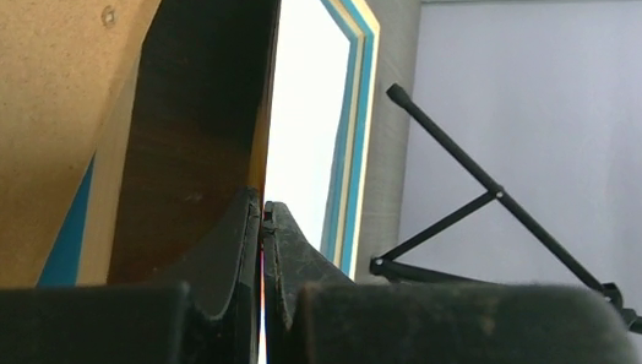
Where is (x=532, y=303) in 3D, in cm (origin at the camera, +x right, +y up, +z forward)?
(1.4, -0.8, 3.6)

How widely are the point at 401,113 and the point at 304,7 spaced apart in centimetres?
38.7

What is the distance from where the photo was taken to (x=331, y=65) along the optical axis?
1.359 feet

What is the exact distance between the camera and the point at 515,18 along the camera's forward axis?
787 millimetres

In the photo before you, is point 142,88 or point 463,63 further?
point 463,63

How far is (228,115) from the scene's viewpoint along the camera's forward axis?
10.57 inches

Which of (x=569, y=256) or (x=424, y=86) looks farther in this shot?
(x=424, y=86)

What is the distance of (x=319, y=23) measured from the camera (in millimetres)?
380

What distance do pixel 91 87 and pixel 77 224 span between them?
5.3cm

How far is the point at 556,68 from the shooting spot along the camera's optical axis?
2.530 ft

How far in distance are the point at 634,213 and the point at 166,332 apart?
2.709 ft

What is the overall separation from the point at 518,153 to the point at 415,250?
0.668 feet

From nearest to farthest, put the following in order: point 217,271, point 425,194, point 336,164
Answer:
point 217,271
point 336,164
point 425,194

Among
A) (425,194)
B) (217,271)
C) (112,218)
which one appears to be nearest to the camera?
(217,271)

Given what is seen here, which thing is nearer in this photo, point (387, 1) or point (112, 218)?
point (112, 218)

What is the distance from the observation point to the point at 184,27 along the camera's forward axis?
0.744 ft

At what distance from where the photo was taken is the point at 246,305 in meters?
0.079

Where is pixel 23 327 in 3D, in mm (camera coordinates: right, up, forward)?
(-18, -9, 32)

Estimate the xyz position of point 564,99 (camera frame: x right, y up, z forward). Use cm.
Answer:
(34.0, 11.7, 76.8)

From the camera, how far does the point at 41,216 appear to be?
4.75 inches

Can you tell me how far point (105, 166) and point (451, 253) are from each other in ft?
2.282

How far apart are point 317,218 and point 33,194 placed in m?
0.311

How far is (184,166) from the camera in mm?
239
